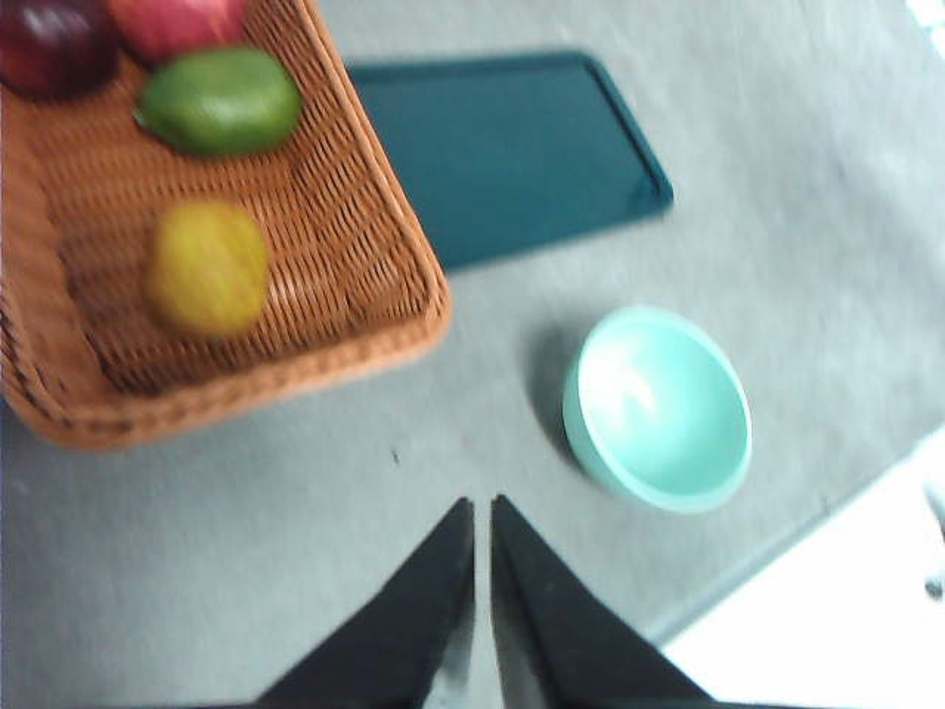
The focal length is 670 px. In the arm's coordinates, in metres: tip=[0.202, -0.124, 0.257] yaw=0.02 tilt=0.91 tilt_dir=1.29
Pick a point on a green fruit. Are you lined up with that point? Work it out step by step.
Green fruit: at (217, 102)
Where the gripper would land if lowered straight down: (308, 643)
Error right in the picture ≈ -0.084 m
Error up in the picture ≈ 0.246 m
Picture right, in the arm's axes = (cos(yaw), sin(yaw)) = (cos(0.02), sin(0.02)) = (1.000, 0.020)
Picture up, in the arm's axes = (-sin(yaw), cos(yaw)) = (-0.020, 1.000)
Move = error right · picture right + error up · picture up = -0.084 · (1.000, 0.020) + 0.246 · (-0.020, 1.000) = (-0.089, 0.244) m
New position = tip + move = (0.202, -0.124) + (-0.089, 0.244) = (0.113, 0.120) m
Distance to move = √((-0.089)² + 0.244²) = 0.260 m
Lined up (within 0.02 m)? 0.260 ≥ 0.02, so no
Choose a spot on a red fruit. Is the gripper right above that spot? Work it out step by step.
Red fruit: at (163, 30)
Where the gripper would land if lowered straight down: (308, 643)
Error right in the picture ≈ -0.117 m
Error up in the picture ≈ 0.282 m
Picture right, in the arm's axes = (cos(yaw), sin(yaw)) = (cos(0.02), sin(0.02)) = (1.000, 0.020)
Picture up, in the arm's axes = (-sin(yaw), cos(yaw)) = (-0.020, 1.000)
Move = error right · picture right + error up · picture up = -0.117 · (1.000, 0.020) + 0.282 · (-0.020, 1.000) = (-0.123, 0.280) m
New position = tip + move = (0.202, -0.124) + (-0.123, 0.280) = (0.079, 0.156) m
Distance to move = √((-0.123)² + 0.280²) = 0.306 m
Lined up (within 0.02 m)? 0.306 ≥ 0.02, so no
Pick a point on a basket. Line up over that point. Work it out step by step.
Basket: at (96, 377)
Where the gripper would land if lowered straight down: (308, 643)
Error right in the picture ≈ -0.113 m
Error up in the picture ≈ 0.108 m
Picture right, in the arm's axes = (cos(yaw), sin(yaw)) = (cos(0.02), sin(0.02)) = (1.000, 0.020)
Picture up, in the arm's axes = (-sin(yaw), cos(yaw)) = (-0.020, 1.000)
Move = error right · picture right + error up · picture up = -0.113 · (1.000, 0.020) + 0.108 · (-0.020, 1.000) = (-0.115, 0.106) m
New position = tip + move = (0.202, -0.124) + (-0.115, 0.106) = (0.087, -0.018) m
Distance to move = √((-0.115)² + 0.106²) = 0.156 m
Lined up to begin with (within 0.02 m)? 0.156 ≥ 0.02, so no
